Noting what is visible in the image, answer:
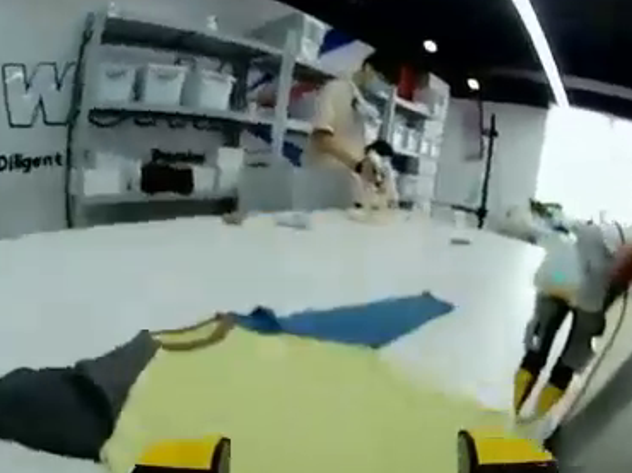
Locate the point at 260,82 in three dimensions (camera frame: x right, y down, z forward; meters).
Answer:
(-0.542, -1.460, 3.208)

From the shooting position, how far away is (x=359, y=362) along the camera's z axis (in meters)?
0.442

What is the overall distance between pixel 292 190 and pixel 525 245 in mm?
1217

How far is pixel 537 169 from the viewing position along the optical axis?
189.91 inches

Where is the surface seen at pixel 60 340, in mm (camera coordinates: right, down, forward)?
(-344, 126, 381)

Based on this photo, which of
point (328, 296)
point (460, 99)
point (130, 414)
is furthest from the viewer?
point (460, 99)

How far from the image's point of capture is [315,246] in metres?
1.031

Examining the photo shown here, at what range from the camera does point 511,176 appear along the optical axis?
5104 mm

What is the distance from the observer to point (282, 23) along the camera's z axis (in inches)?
113.40

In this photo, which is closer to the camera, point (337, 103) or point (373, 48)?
point (337, 103)

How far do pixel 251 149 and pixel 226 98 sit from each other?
3.066ft

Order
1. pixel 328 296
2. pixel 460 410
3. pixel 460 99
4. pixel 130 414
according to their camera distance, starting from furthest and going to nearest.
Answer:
pixel 460 99 → pixel 328 296 → pixel 460 410 → pixel 130 414

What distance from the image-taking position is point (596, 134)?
13.407 ft

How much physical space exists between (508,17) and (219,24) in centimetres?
301.3

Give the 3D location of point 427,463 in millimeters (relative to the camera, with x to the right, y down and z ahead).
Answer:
(99, 204, 270)

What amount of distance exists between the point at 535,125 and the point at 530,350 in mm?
5808

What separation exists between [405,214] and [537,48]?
2606mm

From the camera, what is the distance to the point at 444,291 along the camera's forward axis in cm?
76.8

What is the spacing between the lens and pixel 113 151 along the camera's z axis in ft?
7.825

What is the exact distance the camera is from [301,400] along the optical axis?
35.5cm

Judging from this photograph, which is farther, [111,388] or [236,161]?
[236,161]

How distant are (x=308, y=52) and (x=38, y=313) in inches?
120.94
